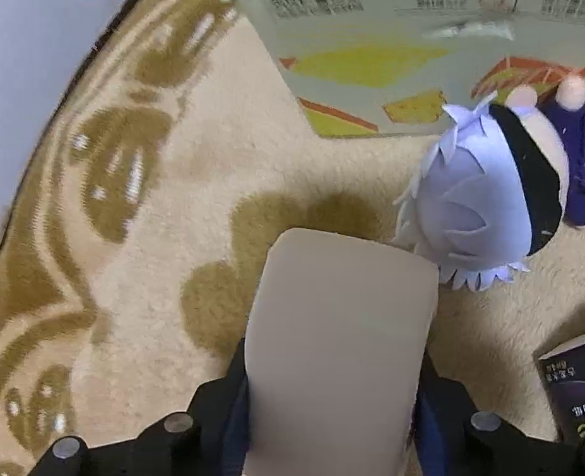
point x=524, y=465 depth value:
2 inches
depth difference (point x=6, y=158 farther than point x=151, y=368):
25 inches
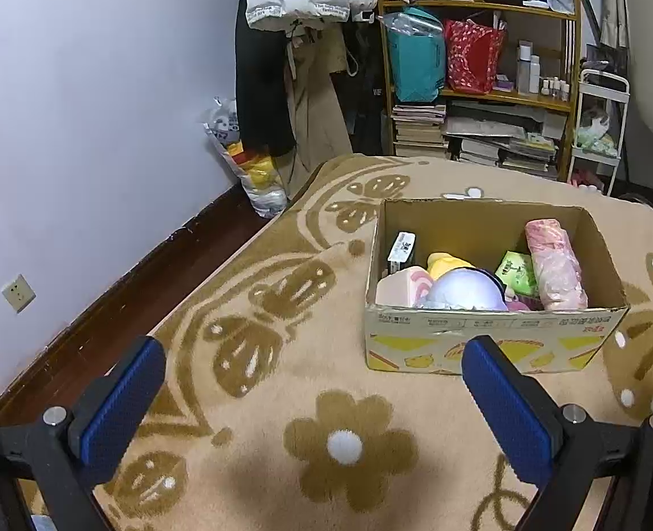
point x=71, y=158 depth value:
31 inches
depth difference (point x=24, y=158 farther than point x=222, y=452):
14 inches
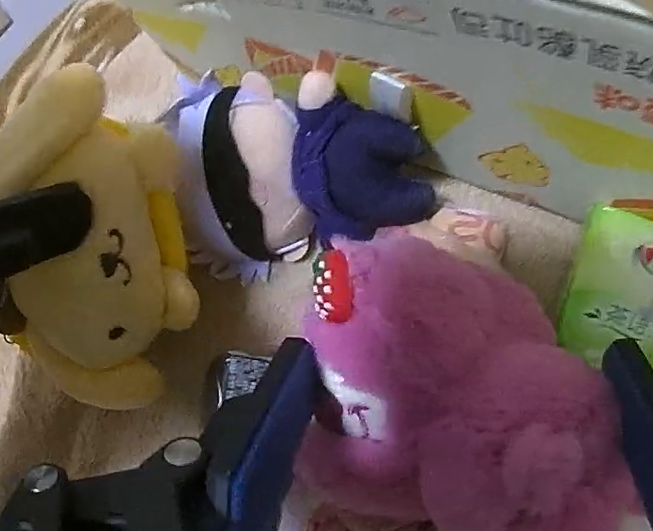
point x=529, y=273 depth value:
7 inches
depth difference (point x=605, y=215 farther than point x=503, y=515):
2 inches
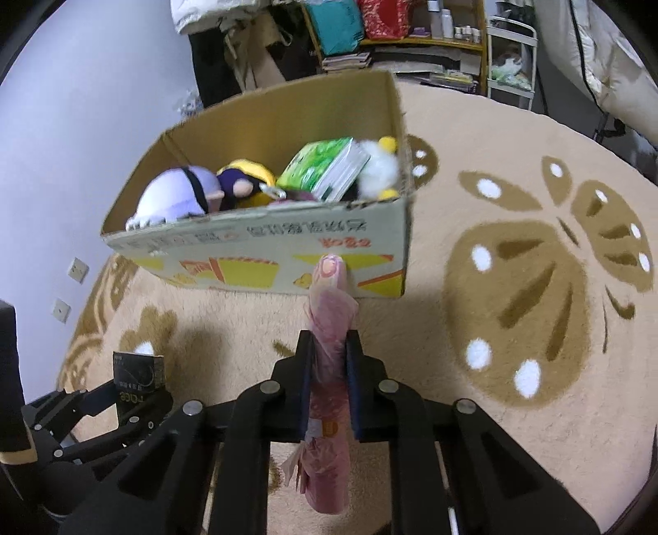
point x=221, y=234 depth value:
5 inches
